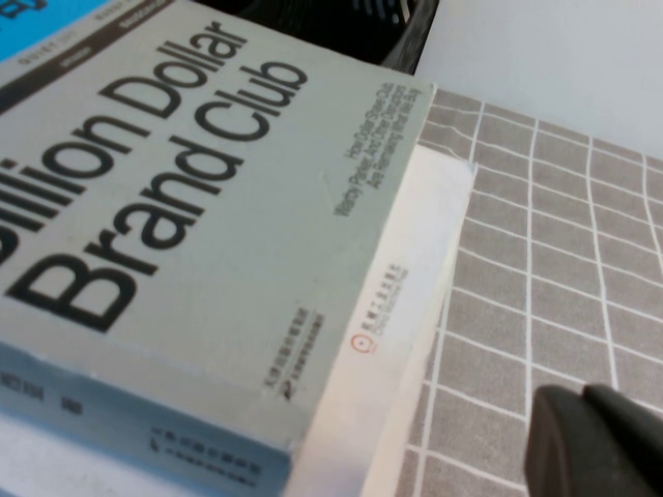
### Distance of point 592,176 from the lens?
0.504 meters

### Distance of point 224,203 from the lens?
0.163 meters

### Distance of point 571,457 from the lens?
0.091 meters

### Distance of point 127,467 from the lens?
0.131 meters

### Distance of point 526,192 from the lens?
0.467 meters

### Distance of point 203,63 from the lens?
0.213 meters

